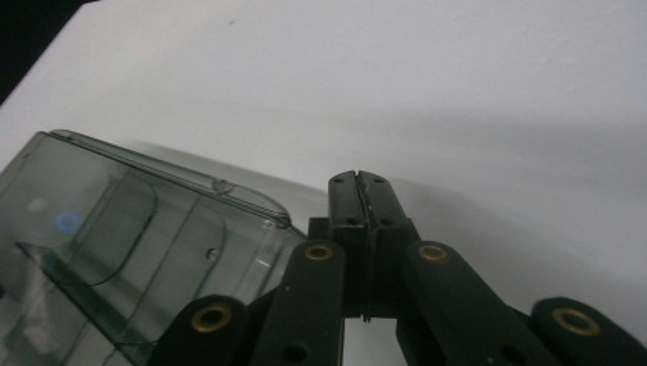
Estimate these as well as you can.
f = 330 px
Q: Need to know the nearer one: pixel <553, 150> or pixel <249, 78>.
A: pixel <553, 150>
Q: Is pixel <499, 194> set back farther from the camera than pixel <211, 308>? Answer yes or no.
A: yes
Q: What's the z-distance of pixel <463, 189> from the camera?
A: Approximately 11.8 cm.
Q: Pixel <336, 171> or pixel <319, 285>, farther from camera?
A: My answer is pixel <336, 171>.
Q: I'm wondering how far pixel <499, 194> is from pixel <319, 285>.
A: About 8.0 cm.
